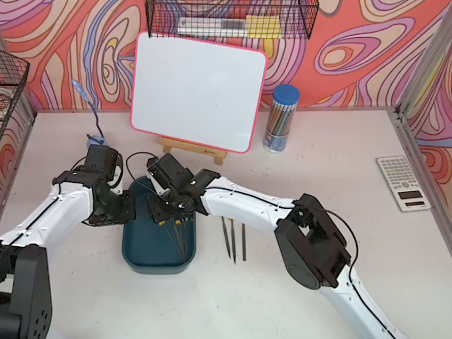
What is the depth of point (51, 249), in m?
0.522
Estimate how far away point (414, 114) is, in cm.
121.8
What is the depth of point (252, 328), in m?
0.825
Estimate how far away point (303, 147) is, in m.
1.132
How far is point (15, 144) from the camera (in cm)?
118.2
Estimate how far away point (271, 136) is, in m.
1.074
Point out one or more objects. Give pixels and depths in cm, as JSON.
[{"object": "white board with pink frame", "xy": [215, 101], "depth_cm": 102.0}, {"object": "yellow box in basket", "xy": [256, 30], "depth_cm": 84.4}]
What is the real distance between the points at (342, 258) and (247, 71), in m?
0.521
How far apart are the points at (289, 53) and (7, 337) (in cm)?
95.4
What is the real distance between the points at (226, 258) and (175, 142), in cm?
34.6
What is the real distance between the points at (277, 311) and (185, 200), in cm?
33.9
